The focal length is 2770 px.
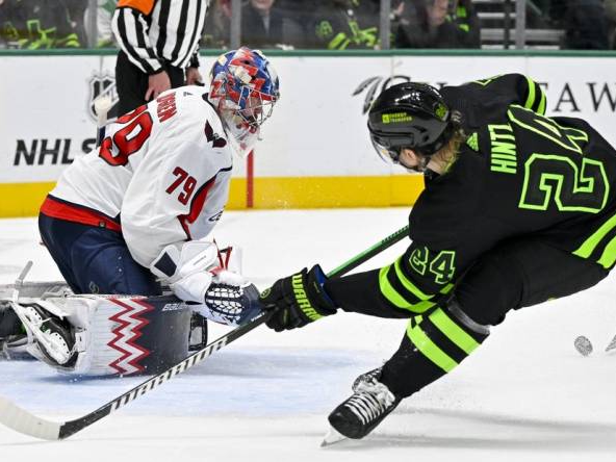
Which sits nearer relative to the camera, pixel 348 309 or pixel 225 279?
pixel 348 309

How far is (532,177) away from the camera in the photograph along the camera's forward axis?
17.4 feet

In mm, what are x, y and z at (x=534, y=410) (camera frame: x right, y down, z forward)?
(506, 401, 6191)

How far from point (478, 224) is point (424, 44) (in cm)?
979

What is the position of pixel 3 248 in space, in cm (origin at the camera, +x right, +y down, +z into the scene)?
(-127, 7, 1155)

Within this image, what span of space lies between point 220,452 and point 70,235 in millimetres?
1910

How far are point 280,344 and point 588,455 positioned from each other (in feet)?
8.40

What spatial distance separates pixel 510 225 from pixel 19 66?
26.8 ft

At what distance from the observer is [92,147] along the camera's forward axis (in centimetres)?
1363

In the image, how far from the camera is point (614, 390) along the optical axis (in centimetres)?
664

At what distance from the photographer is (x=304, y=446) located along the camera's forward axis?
212 inches

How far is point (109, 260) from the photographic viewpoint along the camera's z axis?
22.8 ft

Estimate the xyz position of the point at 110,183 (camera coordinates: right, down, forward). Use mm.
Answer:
(-503, -121, 7067)

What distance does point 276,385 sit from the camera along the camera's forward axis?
6.65 m

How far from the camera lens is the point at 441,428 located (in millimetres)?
5758

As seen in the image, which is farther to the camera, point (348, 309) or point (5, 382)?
point (5, 382)

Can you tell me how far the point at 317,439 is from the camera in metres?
5.51

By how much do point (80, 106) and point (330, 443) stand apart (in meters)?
8.36

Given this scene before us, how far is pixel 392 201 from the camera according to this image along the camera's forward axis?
14.9m

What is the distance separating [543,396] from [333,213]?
7.76 meters

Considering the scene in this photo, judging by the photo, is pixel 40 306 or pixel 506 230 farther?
pixel 40 306
